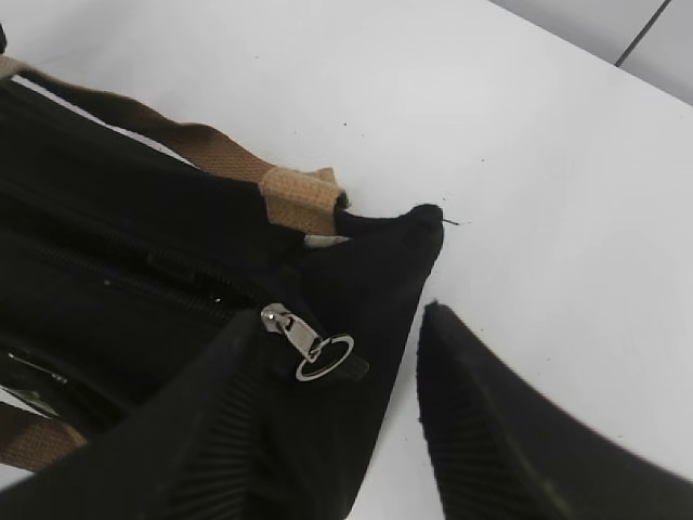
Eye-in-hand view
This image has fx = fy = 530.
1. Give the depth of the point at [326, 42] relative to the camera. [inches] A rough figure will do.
About 17 inches
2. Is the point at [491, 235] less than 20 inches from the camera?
Yes
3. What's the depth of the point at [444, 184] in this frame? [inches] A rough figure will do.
About 15 inches
